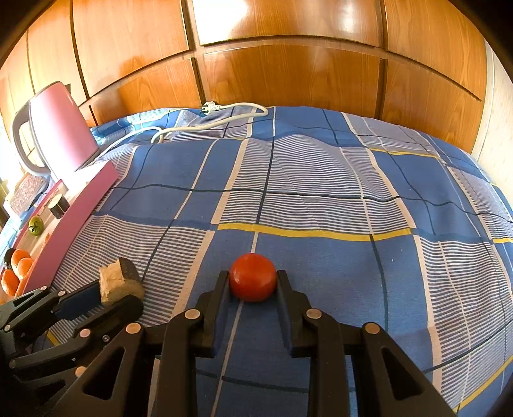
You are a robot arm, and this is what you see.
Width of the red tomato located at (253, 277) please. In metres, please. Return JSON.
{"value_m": 0.027}
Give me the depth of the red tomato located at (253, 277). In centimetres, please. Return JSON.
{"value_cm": 10.5}
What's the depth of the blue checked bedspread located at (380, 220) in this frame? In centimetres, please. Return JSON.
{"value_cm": 14.2}
